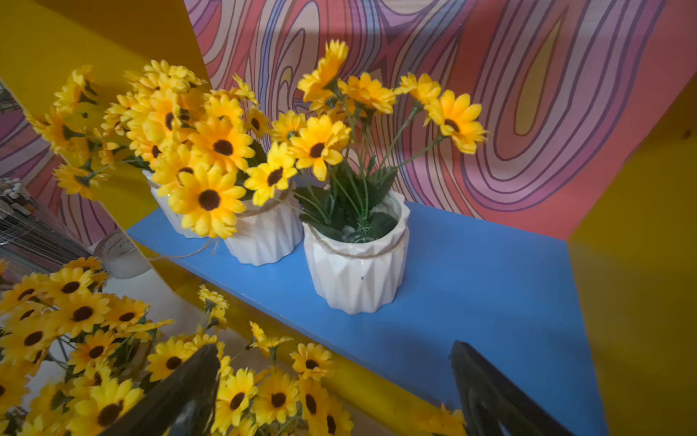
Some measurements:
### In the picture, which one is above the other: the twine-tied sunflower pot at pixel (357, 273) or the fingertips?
The twine-tied sunflower pot at pixel (357, 273) appears above the fingertips in the picture.

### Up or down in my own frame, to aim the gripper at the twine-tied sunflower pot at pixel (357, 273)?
Move down.

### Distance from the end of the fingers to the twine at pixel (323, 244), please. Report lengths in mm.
Distance is 93 mm.

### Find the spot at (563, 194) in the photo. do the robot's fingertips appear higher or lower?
In the photo, the robot's fingertips appear lower than the spot at (563, 194).

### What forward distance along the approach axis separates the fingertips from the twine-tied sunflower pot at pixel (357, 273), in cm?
Something like 8.8 cm.

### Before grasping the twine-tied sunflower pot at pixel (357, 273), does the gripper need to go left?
no

